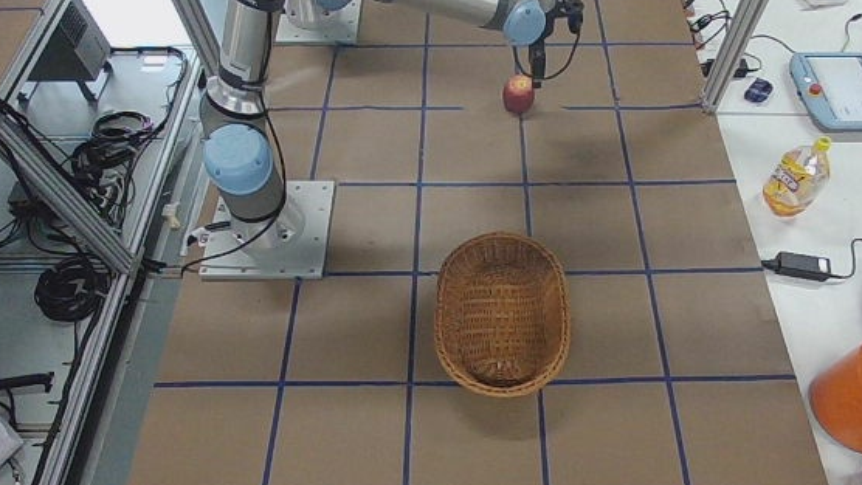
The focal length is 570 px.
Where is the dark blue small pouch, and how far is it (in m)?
(757, 93), 1.517 m
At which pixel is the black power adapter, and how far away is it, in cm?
(810, 267), 125.4 cm
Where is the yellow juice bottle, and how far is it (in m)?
(802, 172), 1.248 m
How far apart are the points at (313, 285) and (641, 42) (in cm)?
108.7
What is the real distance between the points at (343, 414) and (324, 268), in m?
0.32
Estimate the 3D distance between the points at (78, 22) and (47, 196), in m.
1.02
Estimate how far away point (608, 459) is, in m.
0.99
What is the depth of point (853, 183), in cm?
139.2
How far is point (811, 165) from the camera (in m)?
1.24
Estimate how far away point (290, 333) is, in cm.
111.5
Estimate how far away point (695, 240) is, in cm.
121.6
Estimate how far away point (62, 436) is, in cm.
169.0
